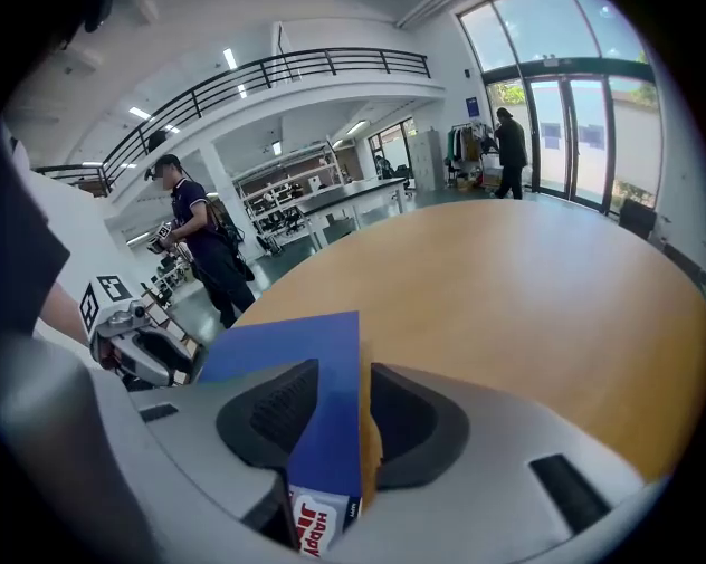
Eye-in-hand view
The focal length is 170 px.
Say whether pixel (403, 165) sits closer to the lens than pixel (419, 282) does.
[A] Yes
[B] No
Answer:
[B] No
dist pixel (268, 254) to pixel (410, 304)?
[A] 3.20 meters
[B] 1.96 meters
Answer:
[A] 3.20 meters
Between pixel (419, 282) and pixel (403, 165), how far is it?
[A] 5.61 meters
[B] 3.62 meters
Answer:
[A] 5.61 meters
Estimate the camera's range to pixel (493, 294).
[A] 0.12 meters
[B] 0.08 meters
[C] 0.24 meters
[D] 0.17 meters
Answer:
[D] 0.17 meters
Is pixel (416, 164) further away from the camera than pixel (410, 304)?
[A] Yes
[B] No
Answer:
[A] Yes
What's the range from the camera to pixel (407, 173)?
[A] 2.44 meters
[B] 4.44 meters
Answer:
[B] 4.44 meters
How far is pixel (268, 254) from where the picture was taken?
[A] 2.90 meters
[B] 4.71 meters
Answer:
[A] 2.90 meters
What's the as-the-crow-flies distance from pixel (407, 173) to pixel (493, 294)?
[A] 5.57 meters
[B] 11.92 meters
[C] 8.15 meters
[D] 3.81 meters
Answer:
[A] 5.57 meters
